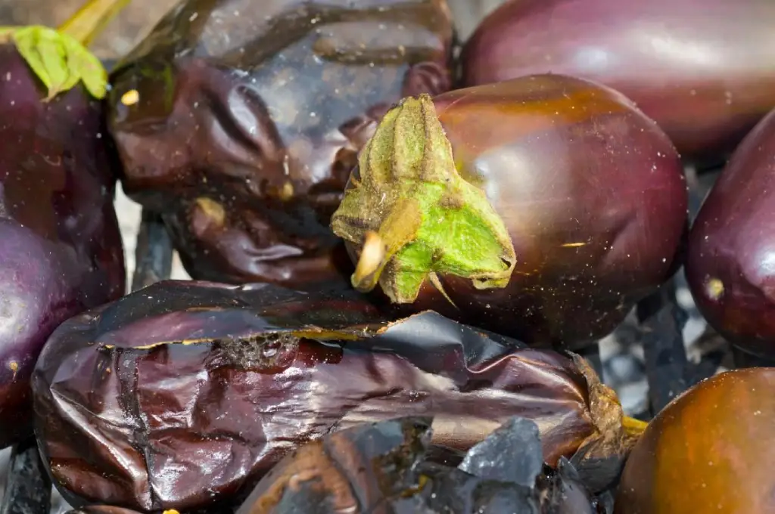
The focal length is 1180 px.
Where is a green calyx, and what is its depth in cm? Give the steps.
Location: (419, 212)
Opposite edges: (381, 122), (478, 288)
Apparent size = sqrt((478 - 381)^2 + (288 - 122)^2) = 192 px
Physical size: about 6.3 cm
Distance from the camera = focal length * physical size / apparent size = 1180 * 6.3 / 192 = 38.7 cm
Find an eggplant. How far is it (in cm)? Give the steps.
Location: (518, 208)
Opposite edges: (341, 205), (685, 208)
Apparent size = sqrt((685 - 341)^2 + (208 - 205)^2) = 344 px
Physical size: about 11.5 cm
Distance from the camera = focal length * physical size / apparent size = 1180 * 11.5 / 344 = 39.4 cm
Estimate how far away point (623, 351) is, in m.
0.521
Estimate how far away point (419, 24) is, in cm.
45.5
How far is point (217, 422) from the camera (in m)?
0.377
